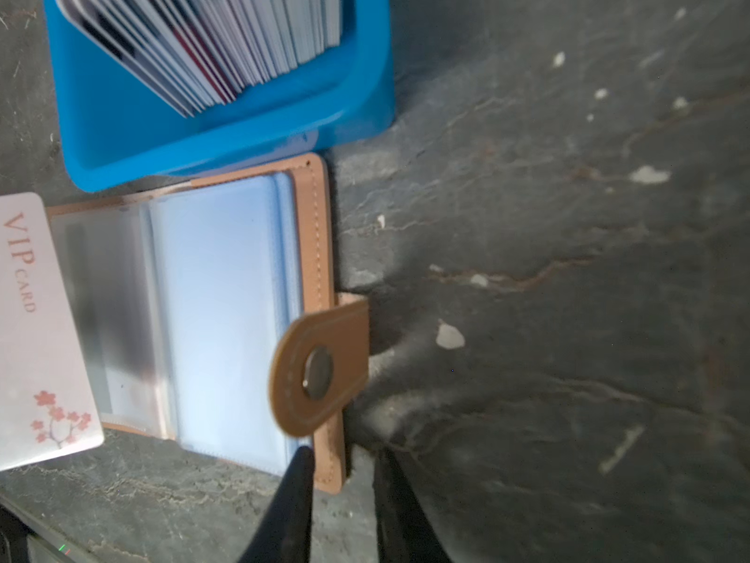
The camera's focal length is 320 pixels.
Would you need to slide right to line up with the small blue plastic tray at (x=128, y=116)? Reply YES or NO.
NO
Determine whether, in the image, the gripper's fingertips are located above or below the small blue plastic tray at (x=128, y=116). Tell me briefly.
The gripper's fingertips appear below the small blue plastic tray at (x=128, y=116) in the image.
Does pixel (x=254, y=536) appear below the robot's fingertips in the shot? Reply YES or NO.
YES.
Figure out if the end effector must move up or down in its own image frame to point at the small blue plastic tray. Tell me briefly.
Up, toward the small blue plastic tray.
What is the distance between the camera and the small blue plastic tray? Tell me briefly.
Approximately 101 millimeters.
